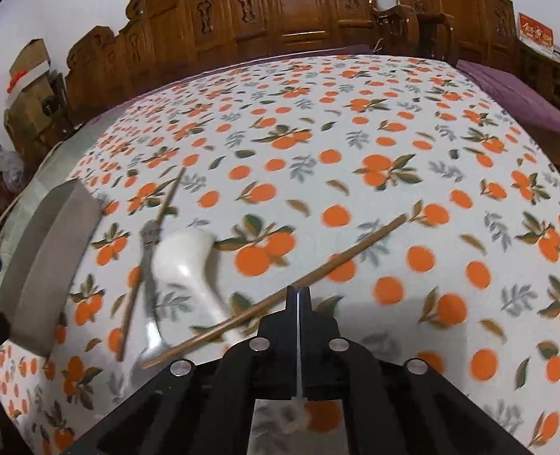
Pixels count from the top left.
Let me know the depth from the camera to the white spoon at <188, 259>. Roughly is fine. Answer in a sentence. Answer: The depth is 16 centimeters.
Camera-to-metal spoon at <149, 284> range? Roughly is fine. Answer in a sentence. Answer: The camera is 18 centimeters from the metal spoon at <149, 284>.
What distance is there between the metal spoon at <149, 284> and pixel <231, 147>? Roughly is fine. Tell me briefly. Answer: Around 17 centimeters, point to point.
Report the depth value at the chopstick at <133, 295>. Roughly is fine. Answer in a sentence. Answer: Its depth is about 17 centimeters.
